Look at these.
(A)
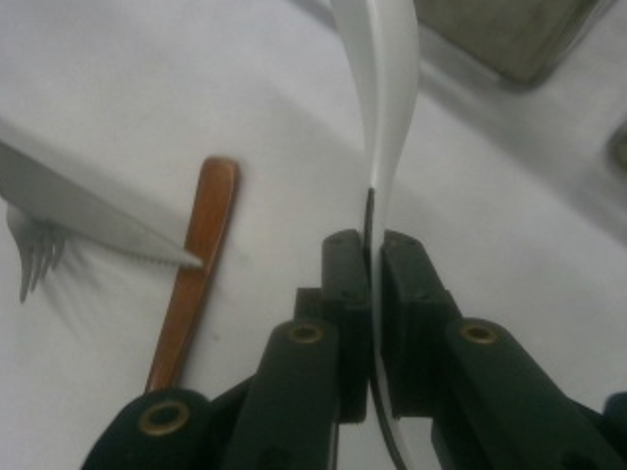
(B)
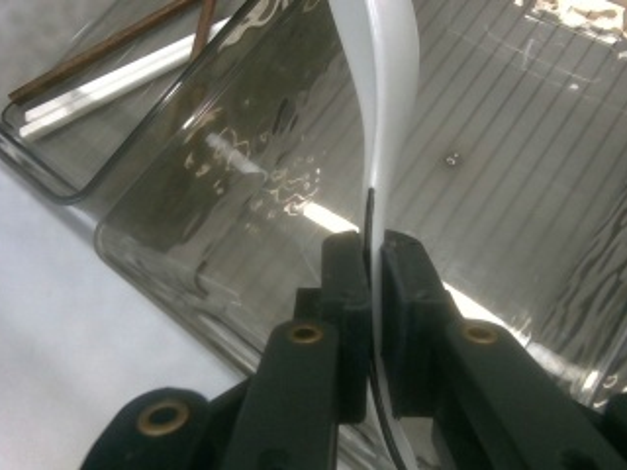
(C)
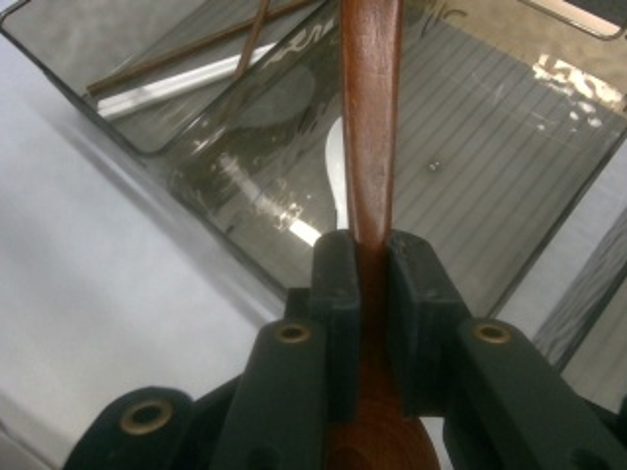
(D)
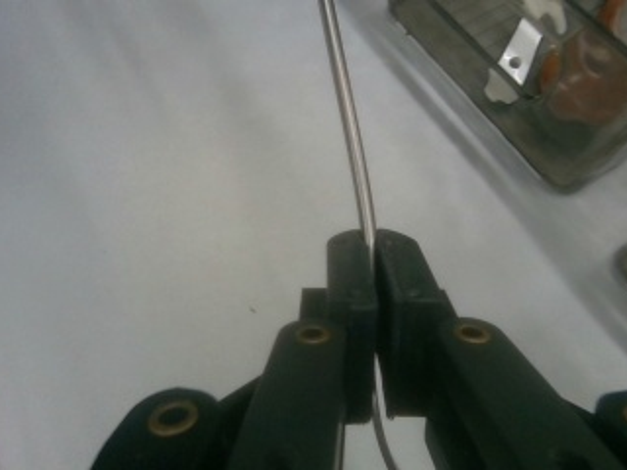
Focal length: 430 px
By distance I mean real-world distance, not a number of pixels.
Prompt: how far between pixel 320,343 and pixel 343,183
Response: Approximately 0.146 m.

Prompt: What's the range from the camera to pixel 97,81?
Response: Pixel 97,81 sits about 0.245 m away.

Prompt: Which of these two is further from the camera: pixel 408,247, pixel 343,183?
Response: Pixel 343,183 is more distant.

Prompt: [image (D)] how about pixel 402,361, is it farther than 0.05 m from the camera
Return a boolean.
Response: true

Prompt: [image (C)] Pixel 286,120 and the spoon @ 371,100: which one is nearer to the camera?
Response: That's the spoon @ 371,100.

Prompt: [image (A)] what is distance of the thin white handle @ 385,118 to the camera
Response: Maybe 0.092 m.

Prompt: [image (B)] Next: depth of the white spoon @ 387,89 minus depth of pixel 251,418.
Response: About 0.038 m.

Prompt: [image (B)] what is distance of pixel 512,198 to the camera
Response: Around 0.206 m.

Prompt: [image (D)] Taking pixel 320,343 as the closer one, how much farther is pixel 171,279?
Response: About 0.128 m.

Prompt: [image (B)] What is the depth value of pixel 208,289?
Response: Its depth is about 0.217 m.

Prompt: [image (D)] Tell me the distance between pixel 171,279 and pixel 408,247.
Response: Straight line: 0.135 m.

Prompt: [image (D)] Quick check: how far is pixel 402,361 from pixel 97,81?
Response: The distance is about 0.244 m.

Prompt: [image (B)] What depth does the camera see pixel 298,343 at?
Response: About 0.068 m from the camera.

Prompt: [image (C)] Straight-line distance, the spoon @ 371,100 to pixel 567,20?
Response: Somewhere around 0.274 m.

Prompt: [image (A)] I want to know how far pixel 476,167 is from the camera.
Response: 0.158 m or so.

